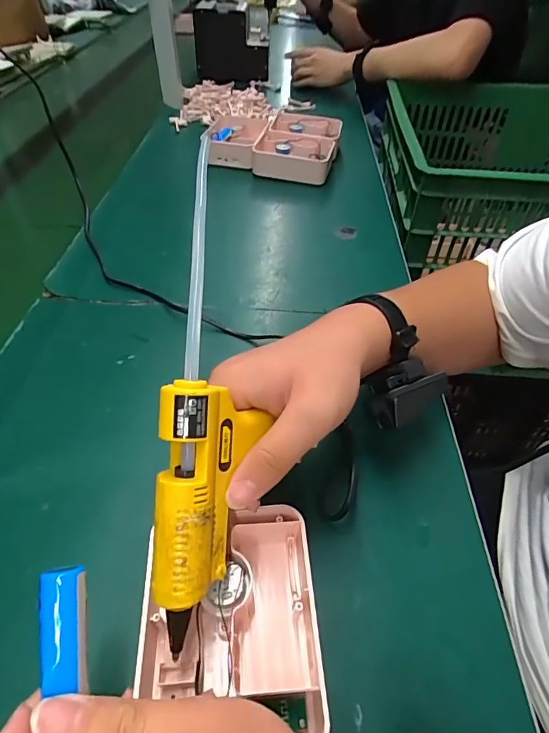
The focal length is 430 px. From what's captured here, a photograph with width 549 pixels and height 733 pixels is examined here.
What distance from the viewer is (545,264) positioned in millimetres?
331

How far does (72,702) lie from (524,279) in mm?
395

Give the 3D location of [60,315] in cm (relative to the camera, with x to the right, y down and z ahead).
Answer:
(-23.7, -5.6, 47.3)

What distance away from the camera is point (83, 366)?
1.383ft

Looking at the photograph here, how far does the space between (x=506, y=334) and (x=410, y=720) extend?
305 mm

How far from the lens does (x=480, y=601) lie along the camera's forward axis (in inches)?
11.70

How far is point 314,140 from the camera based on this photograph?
0.734m

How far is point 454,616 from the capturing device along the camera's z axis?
11.42 inches

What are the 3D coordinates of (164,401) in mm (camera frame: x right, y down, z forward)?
(-56, 18, 217)

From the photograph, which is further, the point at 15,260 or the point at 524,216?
the point at 15,260

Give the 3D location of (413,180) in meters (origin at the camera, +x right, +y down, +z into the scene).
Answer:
(0.205, -0.274, 0.633)

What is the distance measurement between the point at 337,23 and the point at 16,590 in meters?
1.447

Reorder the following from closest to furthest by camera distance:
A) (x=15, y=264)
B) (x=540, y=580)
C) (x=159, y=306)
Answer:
1. (x=540, y=580)
2. (x=159, y=306)
3. (x=15, y=264)

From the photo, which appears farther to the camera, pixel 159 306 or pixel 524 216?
pixel 524 216

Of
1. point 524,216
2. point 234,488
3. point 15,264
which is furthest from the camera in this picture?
point 15,264

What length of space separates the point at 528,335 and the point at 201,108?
0.842 meters

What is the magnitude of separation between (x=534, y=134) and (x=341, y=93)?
17.44 inches

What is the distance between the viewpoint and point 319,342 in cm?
28.0

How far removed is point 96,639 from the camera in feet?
0.904

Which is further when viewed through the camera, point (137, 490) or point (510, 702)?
point (137, 490)

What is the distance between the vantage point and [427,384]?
32.2 cm

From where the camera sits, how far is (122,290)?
1.644ft

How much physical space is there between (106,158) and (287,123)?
1.362 feet
